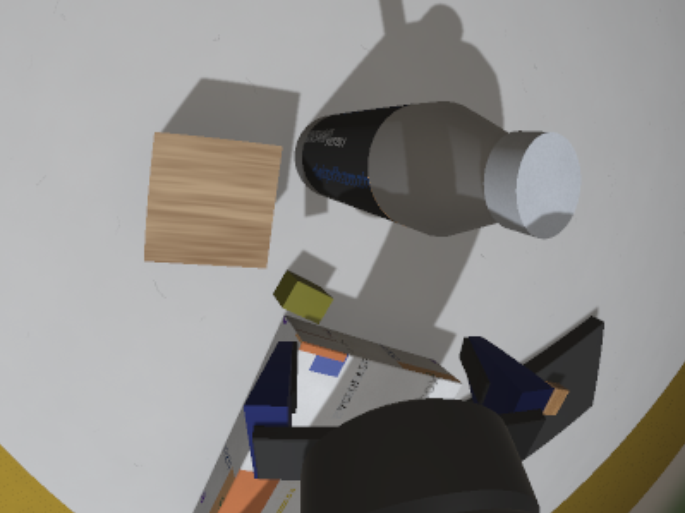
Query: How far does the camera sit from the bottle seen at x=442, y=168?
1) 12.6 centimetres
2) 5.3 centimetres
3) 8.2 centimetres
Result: 1) 12.6 centimetres
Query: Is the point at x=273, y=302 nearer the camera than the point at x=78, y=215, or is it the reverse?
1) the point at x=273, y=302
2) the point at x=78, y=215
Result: 2) the point at x=78, y=215
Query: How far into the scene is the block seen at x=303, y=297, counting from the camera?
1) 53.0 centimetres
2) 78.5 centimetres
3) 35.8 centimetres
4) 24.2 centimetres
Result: 4) 24.2 centimetres
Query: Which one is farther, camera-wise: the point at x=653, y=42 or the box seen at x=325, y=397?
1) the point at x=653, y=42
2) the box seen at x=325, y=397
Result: 1) the point at x=653, y=42
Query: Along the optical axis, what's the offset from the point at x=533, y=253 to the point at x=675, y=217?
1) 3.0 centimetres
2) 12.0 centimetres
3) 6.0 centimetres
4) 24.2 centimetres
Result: 2) 12.0 centimetres
